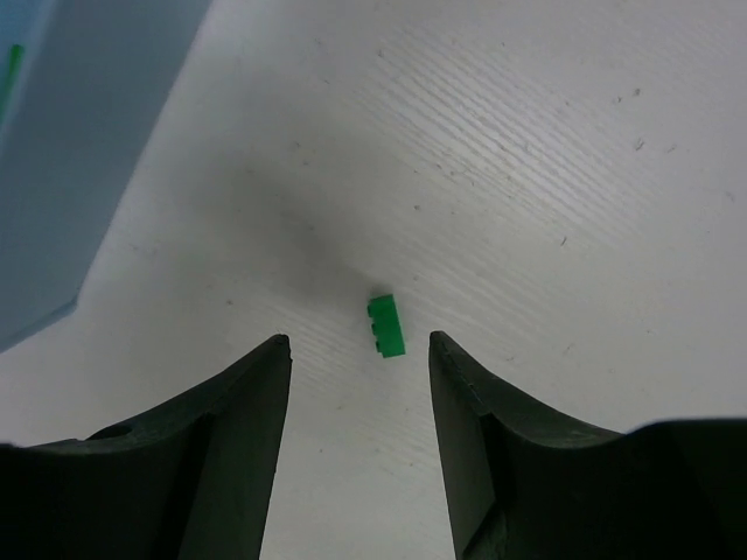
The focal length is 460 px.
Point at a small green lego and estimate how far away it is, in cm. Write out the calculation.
Pixel: (382, 309)
Endpoints: (379, 298), (393, 356)
Apparent size = sqrt((393 - 379)^2 + (356 - 298)^2) = 60 px
Physical size ≈ 2.5 cm
Depth = focal length * physical size / apparent size = 460 * 2.5 / 60 = 19.2 cm
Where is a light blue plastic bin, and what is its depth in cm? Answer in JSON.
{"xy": [102, 58], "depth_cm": 11.3}
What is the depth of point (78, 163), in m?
0.133
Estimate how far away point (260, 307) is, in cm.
18.8
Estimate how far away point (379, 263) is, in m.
0.184
